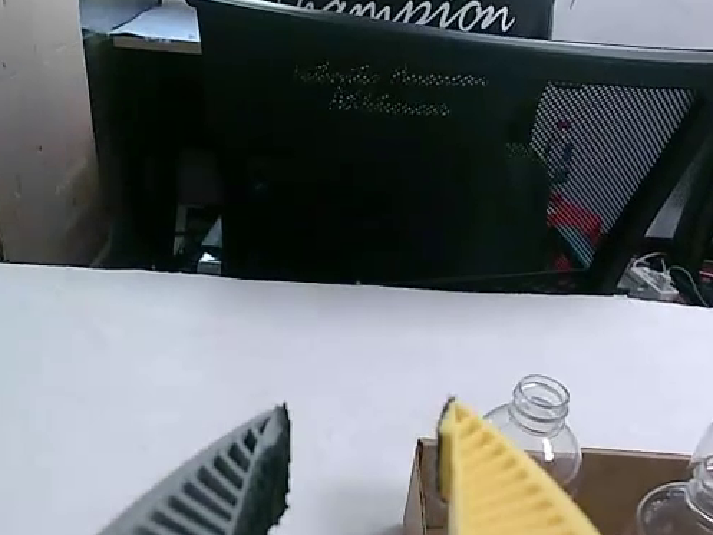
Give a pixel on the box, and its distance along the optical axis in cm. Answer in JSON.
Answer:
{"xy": [419, 514], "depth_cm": 26.8}

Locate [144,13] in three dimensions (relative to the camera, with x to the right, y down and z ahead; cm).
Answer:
(-50.4, -60.2, 153.8)

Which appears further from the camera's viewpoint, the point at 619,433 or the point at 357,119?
the point at 357,119

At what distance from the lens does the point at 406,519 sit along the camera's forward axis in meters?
0.308

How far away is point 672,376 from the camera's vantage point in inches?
17.58

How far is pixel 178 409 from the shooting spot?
1.197ft

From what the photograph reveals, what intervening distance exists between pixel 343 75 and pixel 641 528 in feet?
1.469

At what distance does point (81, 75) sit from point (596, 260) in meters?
0.999

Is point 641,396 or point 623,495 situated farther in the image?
point 641,396

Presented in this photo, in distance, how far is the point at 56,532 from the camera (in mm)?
296

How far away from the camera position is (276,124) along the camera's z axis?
0.601 m

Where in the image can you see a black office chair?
(455, 154)

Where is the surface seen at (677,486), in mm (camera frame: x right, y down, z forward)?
(105, 72, 219)

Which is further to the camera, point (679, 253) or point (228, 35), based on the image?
point (679, 253)

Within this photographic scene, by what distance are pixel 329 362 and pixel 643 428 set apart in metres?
0.193

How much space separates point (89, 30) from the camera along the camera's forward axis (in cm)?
124.0

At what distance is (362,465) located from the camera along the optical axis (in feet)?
1.129

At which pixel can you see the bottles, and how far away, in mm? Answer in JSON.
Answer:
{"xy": [540, 419], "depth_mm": 230}

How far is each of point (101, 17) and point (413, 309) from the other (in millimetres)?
1123

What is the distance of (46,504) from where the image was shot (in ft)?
1.007
